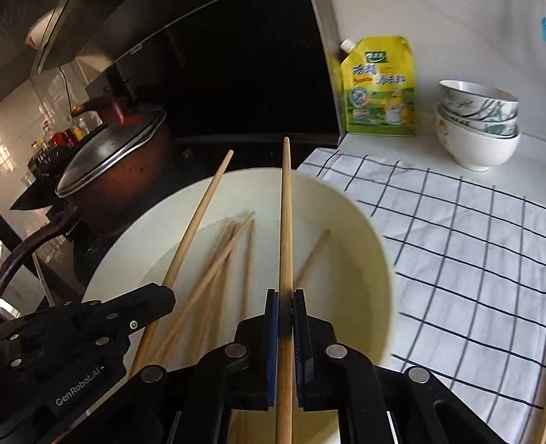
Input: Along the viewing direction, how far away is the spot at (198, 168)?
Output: About 385 millimetres
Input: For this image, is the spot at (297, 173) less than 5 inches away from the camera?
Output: No
